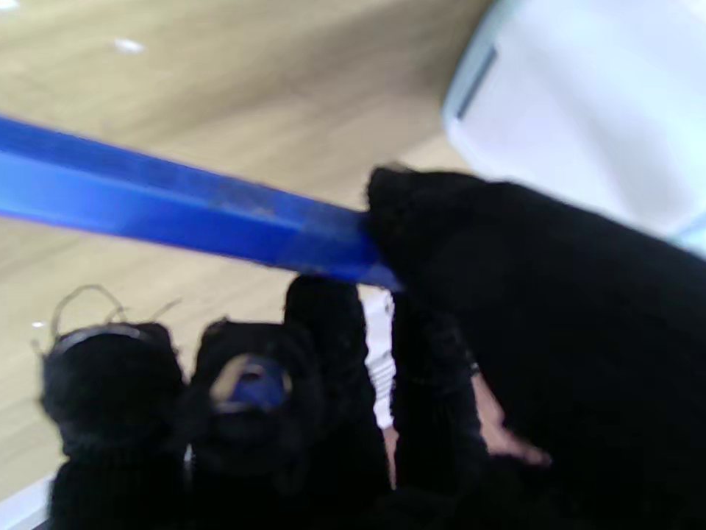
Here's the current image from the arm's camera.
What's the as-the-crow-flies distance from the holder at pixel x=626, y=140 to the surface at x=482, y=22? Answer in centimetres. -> about 7.6 centimetres
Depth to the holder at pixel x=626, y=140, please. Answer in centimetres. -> about 14.3 centimetres
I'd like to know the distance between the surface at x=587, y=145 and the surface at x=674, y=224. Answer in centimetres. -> about 4.0 centimetres
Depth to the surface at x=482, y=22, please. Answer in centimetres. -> about 16.9 centimetres
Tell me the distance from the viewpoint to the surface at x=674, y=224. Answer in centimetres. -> about 13.3 centimetres
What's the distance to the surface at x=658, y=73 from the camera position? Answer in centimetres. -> about 14.5 centimetres
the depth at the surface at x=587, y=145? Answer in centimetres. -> about 15.0 centimetres
